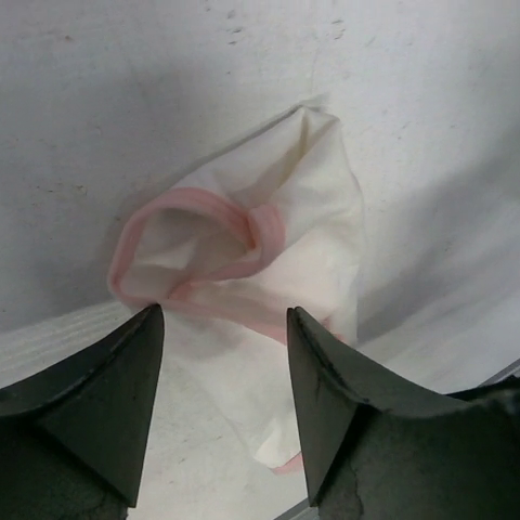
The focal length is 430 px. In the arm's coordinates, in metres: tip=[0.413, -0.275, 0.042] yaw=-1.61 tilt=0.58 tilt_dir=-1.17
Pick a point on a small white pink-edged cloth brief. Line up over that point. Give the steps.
Small white pink-edged cloth brief: pixel (256, 237)
Going straight down, the gripper lands at: (201, 282)
Error right in the picture ≈ 0.019 m
Error up in the picture ≈ 0.018 m
Picture right, in the arm's axes = (cos(yaw), sin(yaw)) = (cos(-1.61), sin(-1.61)) = (-0.039, -0.999)
Picture up, in the arm's axes = (-sin(yaw), cos(yaw)) = (0.999, -0.039)
Move = error right · picture right + error up · picture up = 0.019 · (-0.039, -0.999) + 0.018 · (0.999, -0.039) = (0.017, -0.020) m
New position = tip + move = (0.413, -0.275) + (0.017, -0.020) = (0.430, -0.295) m
Length of the move = √(0.017² + (-0.020)²) = 0.026 m
Lined up to begin with (within 0.02 m)? 0.026 ≥ 0.02, so no
